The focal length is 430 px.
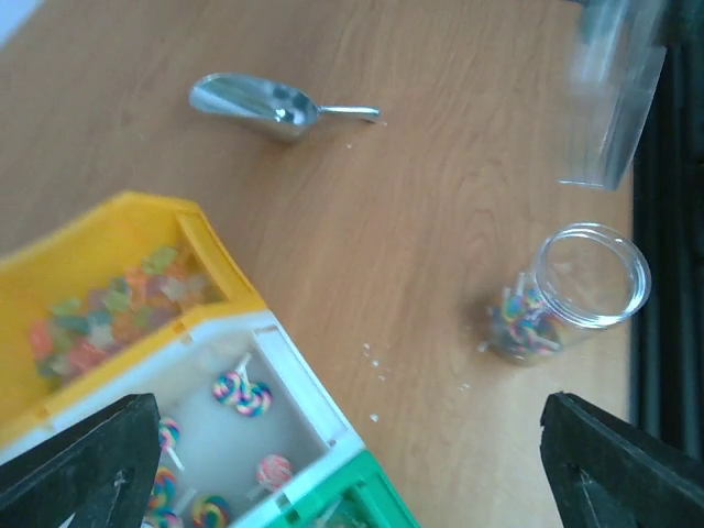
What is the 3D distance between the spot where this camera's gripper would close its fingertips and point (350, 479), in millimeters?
186

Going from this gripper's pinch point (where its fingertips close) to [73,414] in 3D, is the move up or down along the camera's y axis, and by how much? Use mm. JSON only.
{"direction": "down", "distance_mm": 52}

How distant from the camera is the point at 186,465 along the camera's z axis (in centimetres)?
30.4

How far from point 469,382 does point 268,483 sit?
16.6 centimetres

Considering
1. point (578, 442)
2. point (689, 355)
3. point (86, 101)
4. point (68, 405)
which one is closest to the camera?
point (578, 442)

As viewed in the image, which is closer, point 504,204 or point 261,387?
point 261,387

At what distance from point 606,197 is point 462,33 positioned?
25.8 centimetres

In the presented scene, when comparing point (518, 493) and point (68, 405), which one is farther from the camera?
point (518, 493)

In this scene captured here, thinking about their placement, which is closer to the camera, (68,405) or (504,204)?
(68,405)

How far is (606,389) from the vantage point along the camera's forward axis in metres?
0.335

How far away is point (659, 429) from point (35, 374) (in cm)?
47.6

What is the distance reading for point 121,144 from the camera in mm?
432

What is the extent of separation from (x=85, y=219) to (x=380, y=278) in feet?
0.757

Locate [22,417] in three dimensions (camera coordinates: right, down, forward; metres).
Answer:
(-0.188, 0.087, 0.246)

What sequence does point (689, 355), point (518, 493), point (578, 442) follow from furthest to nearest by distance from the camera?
point (689, 355), point (518, 493), point (578, 442)

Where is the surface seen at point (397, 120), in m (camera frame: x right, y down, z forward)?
(0.052, -0.152, 0.450)

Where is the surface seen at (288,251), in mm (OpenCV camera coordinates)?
(-53, -13, 383)

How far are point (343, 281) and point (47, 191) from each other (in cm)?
29.8

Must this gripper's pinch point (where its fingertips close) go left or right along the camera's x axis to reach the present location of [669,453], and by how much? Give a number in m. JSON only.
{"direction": "right", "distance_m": 0.048}

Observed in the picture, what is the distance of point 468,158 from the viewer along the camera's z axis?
43.0 cm

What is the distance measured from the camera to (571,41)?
506 millimetres

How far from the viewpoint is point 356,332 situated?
0.352m

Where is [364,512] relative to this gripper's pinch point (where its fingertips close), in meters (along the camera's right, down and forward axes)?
(0.010, 0.118, 0.169)

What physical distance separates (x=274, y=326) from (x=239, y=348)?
0.103 ft

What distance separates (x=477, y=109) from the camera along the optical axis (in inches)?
18.04

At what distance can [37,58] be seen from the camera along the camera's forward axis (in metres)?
0.484

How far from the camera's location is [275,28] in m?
0.508
